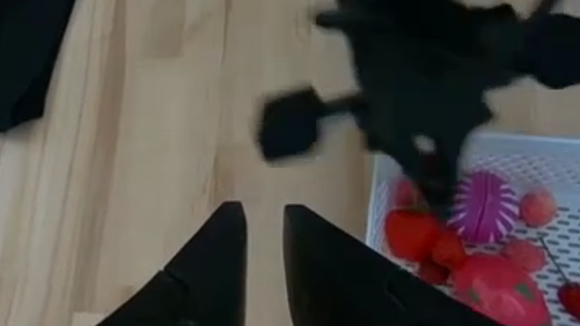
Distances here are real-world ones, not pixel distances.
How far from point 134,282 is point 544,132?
0.385 metres

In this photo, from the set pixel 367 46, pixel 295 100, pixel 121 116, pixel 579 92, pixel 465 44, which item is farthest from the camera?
pixel 121 116

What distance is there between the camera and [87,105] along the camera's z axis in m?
0.562

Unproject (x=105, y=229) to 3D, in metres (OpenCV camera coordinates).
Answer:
(-0.185, 0.066, 0.510)

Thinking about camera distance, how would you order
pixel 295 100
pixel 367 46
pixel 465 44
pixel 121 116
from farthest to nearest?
pixel 121 116, pixel 295 100, pixel 367 46, pixel 465 44

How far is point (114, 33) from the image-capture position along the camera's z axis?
1.931 feet

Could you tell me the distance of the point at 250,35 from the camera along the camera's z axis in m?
0.556

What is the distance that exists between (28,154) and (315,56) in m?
0.330

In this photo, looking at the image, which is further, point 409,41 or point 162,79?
point 162,79

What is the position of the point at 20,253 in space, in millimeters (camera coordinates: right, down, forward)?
(-279, 94, 516)

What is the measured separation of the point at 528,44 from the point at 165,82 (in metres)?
0.373

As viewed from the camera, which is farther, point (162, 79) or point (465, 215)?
point (162, 79)

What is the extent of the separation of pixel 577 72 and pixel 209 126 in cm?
33.2

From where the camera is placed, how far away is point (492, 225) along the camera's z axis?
41.8 cm

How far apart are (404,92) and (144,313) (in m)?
0.243

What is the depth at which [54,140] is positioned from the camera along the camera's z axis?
554mm

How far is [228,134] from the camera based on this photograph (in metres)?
0.522

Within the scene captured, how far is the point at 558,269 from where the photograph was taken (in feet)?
1.425

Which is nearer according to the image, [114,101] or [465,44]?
[465,44]

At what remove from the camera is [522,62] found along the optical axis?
285 millimetres

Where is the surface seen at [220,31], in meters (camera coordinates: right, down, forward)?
(-0.076, -0.143, 0.564)

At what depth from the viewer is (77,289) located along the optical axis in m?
0.494

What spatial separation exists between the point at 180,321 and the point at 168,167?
47.4cm
